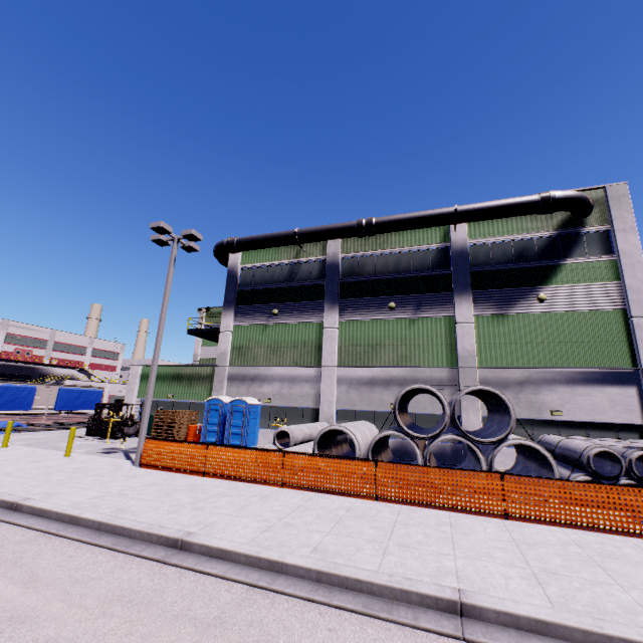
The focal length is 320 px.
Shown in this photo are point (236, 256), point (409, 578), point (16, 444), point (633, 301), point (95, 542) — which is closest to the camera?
point (409, 578)

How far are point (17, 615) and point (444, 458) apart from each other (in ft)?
55.6

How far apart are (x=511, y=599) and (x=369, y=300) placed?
55.2 feet

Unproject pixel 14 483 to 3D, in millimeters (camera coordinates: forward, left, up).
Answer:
(9414, 8987, -4751)

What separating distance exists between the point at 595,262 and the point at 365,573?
1959cm

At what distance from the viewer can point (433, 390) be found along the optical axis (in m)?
12.1

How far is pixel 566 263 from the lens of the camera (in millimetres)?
17516

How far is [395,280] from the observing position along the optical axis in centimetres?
2042

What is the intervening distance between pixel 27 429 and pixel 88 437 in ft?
18.4

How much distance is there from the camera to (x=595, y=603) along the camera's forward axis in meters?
4.72

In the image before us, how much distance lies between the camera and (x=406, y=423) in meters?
13.8

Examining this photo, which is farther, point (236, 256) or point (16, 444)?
point (236, 256)

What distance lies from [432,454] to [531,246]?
12.9 m

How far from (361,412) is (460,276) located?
9.96 metres

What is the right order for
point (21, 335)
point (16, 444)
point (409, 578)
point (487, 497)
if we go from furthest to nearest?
point (21, 335), point (16, 444), point (487, 497), point (409, 578)

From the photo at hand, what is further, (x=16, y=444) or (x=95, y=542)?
(x=16, y=444)

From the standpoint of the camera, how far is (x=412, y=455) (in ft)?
57.8

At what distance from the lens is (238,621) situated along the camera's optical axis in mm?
4391

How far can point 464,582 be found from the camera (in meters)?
5.14

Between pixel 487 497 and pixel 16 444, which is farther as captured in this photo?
pixel 16 444

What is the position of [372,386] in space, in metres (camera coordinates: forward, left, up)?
(19.25, -3.04, -3.88)

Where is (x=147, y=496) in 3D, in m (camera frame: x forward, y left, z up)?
(8.76, 4.75, -4.78)

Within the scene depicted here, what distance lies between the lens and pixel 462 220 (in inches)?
730
